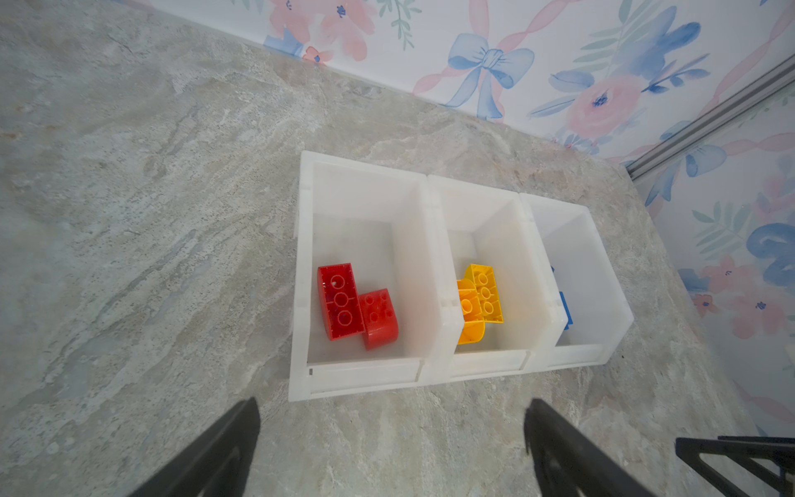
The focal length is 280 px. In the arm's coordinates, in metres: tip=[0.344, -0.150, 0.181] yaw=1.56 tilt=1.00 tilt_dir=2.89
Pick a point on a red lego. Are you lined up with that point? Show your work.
Red lego: pixel (343, 322)
Where the gripper would land if it went straight down: (317, 415)
Offset right in the picture ~ 0.013 m
Offset up in the picture ~ 0.070 m
Picture right, in the arm's axes = (cos(yaw), sin(yaw)) = (cos(1.56), sin(1.56)) = (0.011, 1.000)
Picture up, in the arm's axes = (-sin(yaw), cos(yaw)) = (-1.000, 0.011)
Move = offset right * picture right + offset up * picture up = 0.013 * (0.011, 1.000) + 0.070 * (-1.000, 0.011) = (-0.070, 0.014) m
Goal = tip + move = (0.344, -0.150) + (-0.070, 0.014) = (0.274, -0.136) m
Distance to move = sqrt((-0.070)**2 + 0.014**2) = 0.071 m
Lined up (within 0.02 m)? 0.071 >= 0.02, so no
